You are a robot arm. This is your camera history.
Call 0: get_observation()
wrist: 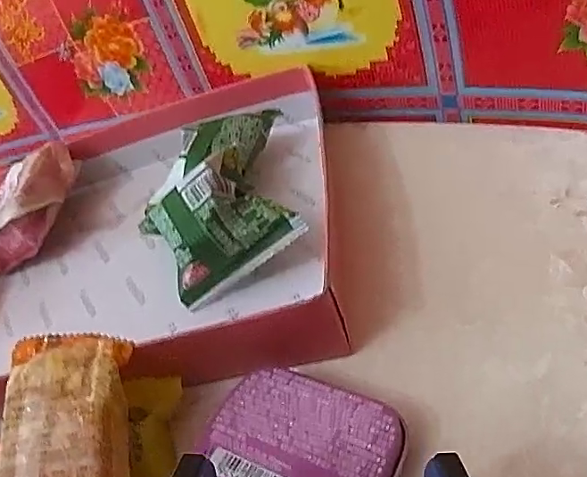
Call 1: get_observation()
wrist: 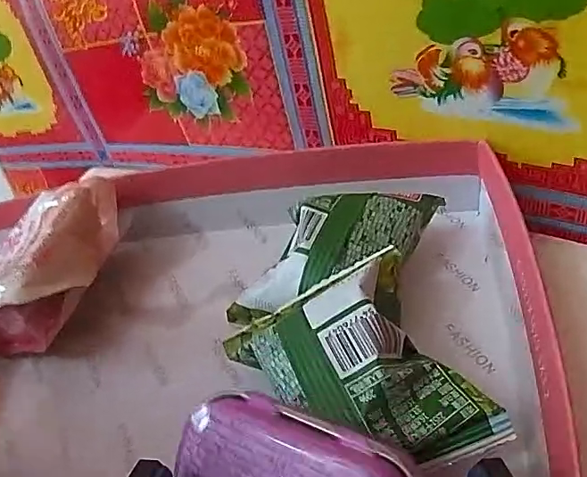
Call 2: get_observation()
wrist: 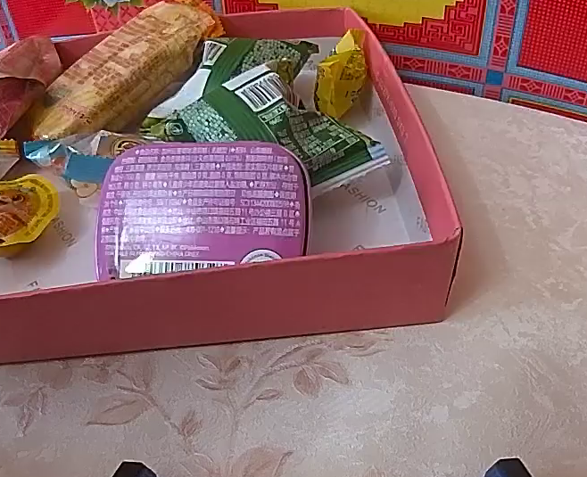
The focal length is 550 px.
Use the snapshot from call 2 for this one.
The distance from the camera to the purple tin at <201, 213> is 142 mm.
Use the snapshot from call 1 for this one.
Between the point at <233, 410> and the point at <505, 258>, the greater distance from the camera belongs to the point at <505, 258>.
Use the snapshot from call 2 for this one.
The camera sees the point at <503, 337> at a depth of 144 mm.
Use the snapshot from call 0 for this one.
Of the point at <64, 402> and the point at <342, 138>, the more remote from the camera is the point at <342, 138>.
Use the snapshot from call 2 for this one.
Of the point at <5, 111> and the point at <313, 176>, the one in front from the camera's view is the point at <313, 176>.
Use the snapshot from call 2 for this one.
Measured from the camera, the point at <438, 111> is 237 mm away.
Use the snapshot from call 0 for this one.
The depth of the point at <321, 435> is 145 mm.
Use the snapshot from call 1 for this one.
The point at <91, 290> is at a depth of 221 mm.
